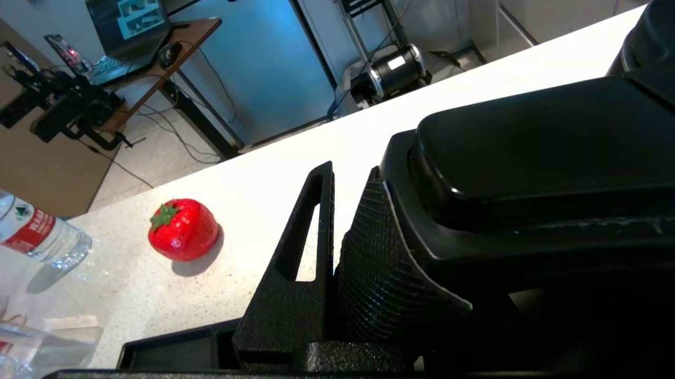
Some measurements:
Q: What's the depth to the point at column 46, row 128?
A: 91 cm
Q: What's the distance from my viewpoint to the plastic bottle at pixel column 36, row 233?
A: 47 cm
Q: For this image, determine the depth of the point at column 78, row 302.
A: 47 cm
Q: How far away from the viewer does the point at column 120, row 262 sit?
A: 49 cm
